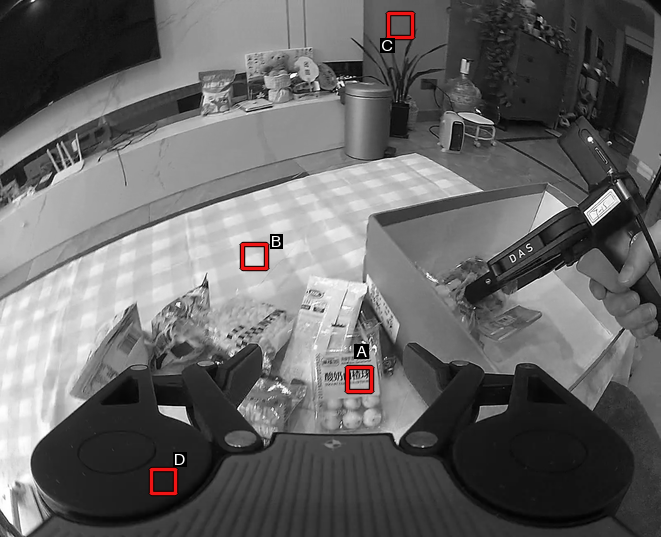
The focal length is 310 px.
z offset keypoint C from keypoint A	122 centimetres
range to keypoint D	4 centimetres
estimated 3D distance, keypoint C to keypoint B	198 centimetres
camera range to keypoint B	39 centimetres
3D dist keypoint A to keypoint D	20 centimetres
